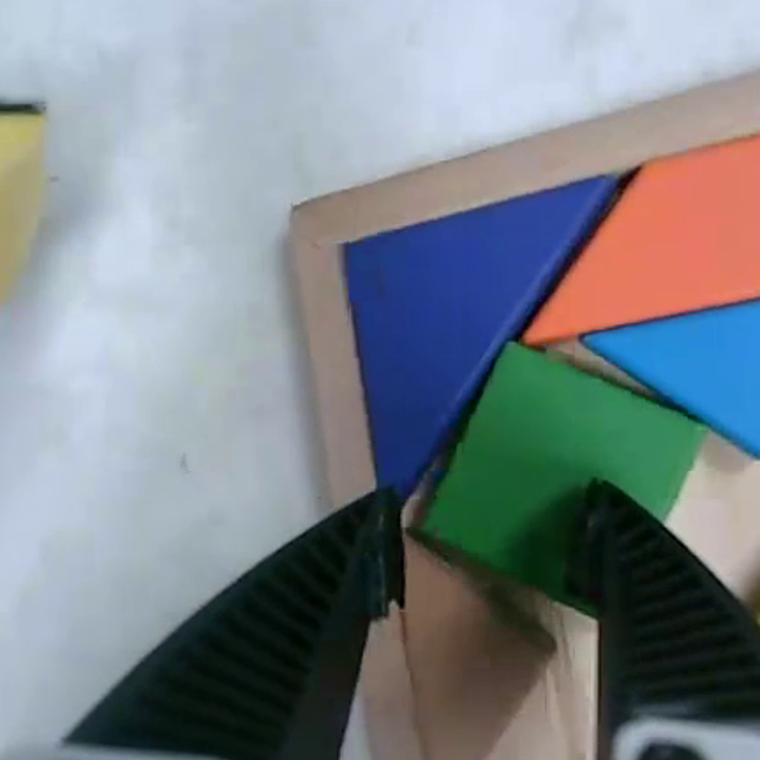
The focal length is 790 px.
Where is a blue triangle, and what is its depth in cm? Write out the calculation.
Pixel: (450, 290)
Edge pixels: (365, 238), (511, 339)
Size in the image = sqrt((511 - 365)^2 + (339 - 238)^2) = 178 px
True size ≈ 3.5 cm
Depth = focal length * true size / size in the image = 790 * 3.5 / 178 = 15.5 cm
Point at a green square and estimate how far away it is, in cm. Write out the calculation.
Pixel: (559, 459)
Edge pixels: (510, 583), (607, 382)
Size in the image = sqrt((607 - 510)^2 + (583 - 382)^2) = 223 px
True size ≈ 4.1 cm
Depth = focal length * true size / size in the image = 790 * 4.1 / 223 = 14.5 cm
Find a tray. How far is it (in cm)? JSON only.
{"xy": [318, 342], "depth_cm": 15.8}
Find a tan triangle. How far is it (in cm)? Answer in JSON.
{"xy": [469, 670], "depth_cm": 15.0}
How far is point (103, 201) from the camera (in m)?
0.176
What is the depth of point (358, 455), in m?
0.156
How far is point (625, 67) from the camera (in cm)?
15.2
